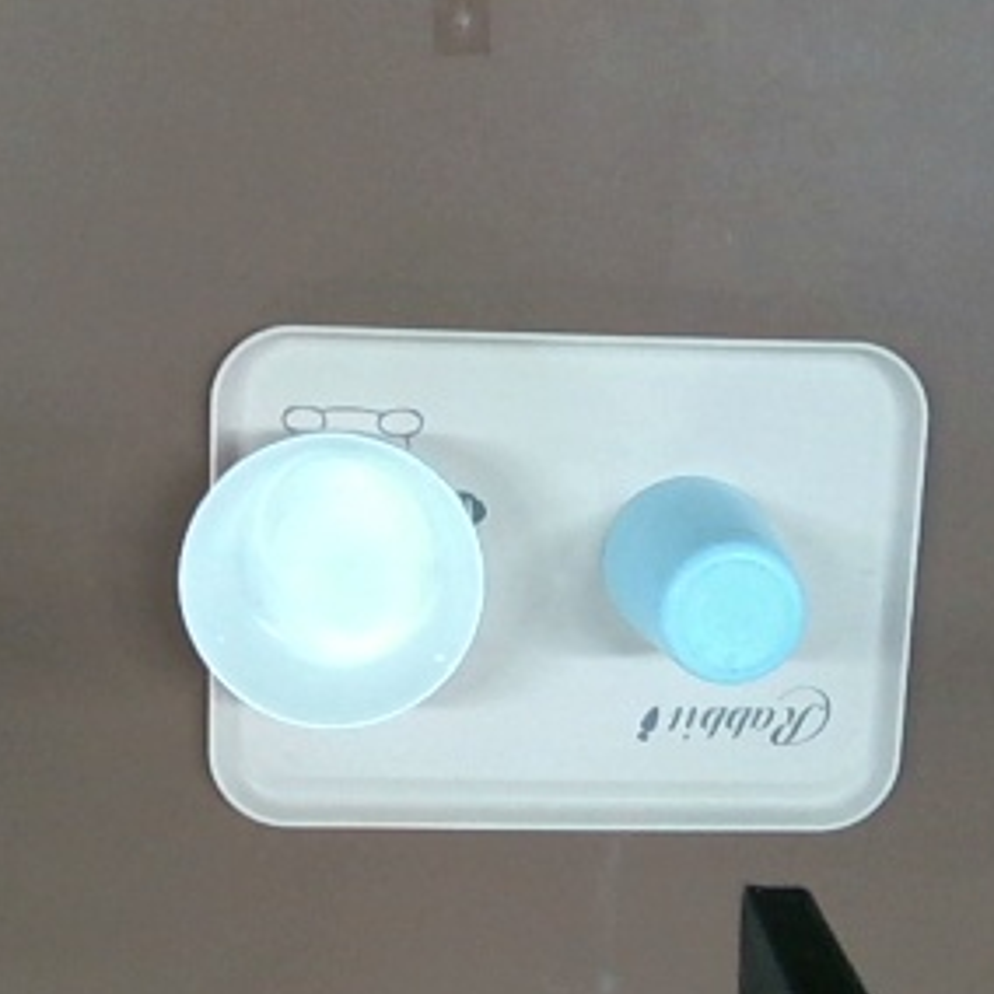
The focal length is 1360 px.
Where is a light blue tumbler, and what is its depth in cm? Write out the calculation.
Location: (705, 582)
Endpoints: (626, 621), (780, 544)
Size in the image = √((780 − 626)² + (621 − 544)²) = 172 px
Real size ≈ 7.0 cm
Distance = focal length × real size ÷ size in the image = 1360 × 7.0 ÷ 172 = 55.3 cm
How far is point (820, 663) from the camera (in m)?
0.60
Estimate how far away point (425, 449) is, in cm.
58.5
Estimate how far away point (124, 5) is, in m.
0.55
